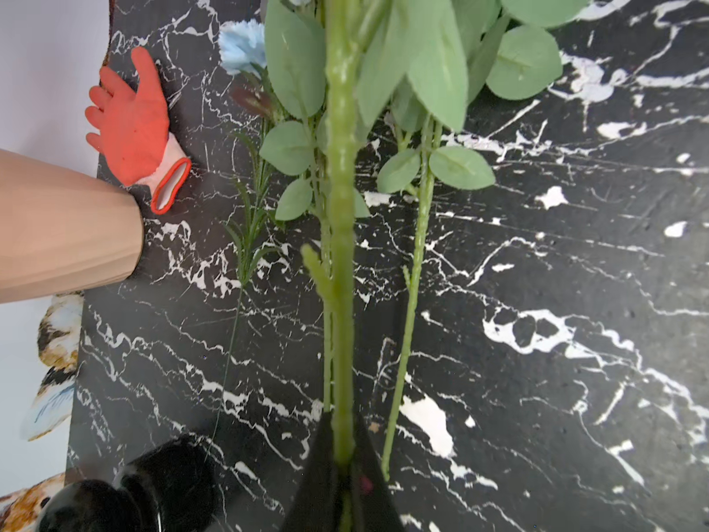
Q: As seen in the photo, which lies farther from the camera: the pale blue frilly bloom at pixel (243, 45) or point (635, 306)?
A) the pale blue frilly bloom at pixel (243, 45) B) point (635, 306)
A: A
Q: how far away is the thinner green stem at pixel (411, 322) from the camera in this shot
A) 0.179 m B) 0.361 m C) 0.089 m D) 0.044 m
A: A
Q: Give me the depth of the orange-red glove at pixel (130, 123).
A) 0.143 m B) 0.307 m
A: B
